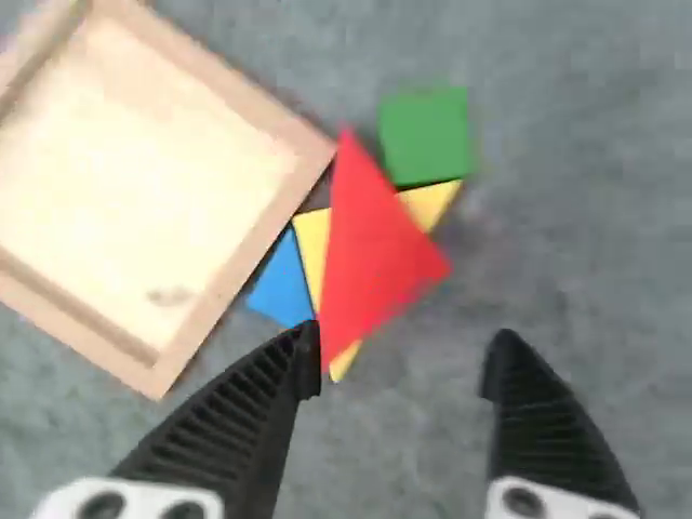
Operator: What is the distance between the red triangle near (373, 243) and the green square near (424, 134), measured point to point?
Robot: 2.1 in
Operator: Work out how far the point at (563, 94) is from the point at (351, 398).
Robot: 6.6 in
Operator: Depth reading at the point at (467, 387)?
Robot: 8.7 in
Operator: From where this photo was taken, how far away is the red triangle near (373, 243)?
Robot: 8.0 in
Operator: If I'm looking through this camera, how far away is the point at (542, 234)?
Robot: 8.8 in
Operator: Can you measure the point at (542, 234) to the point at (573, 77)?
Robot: 2.9 in
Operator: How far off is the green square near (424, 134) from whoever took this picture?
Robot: 8.3 in
